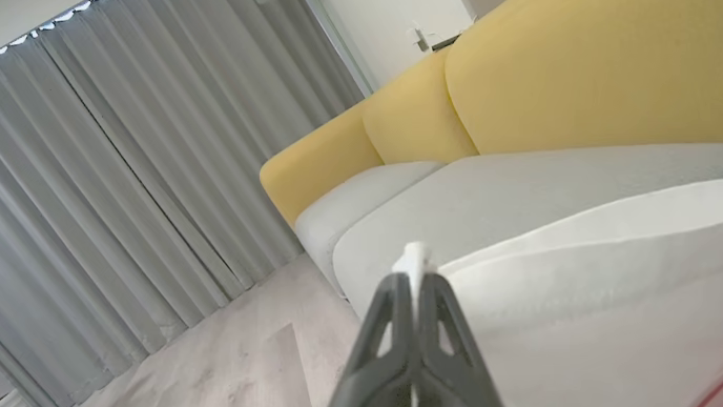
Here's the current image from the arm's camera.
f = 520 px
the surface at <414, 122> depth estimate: 2.00 metres.
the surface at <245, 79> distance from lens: 3.59 metres.
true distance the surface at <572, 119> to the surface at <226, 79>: 2.89 metres.
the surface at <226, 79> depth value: 3.56 metres.
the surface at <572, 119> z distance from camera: 1.09 metres.
